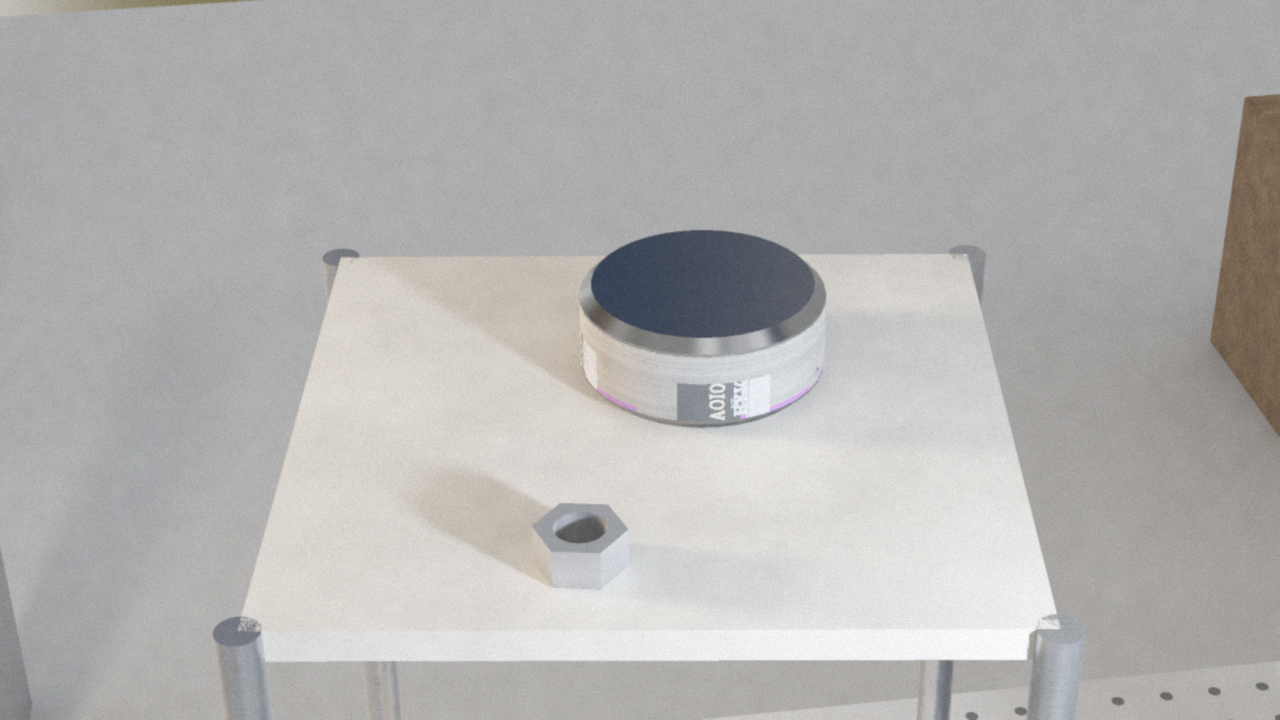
the nut at (580,545) distance from lens:
25.5in
depth reading for the point at (1148,259):
159.2in
the point at (965,488) → the nut at (580,545) length:
5.2in
the can at (702,328) camera range:
28.2in
the point at (166,288) range from camera:
157.4in
closer: the point at (965,488) or the point at (1043,519):
the point at (965,488)
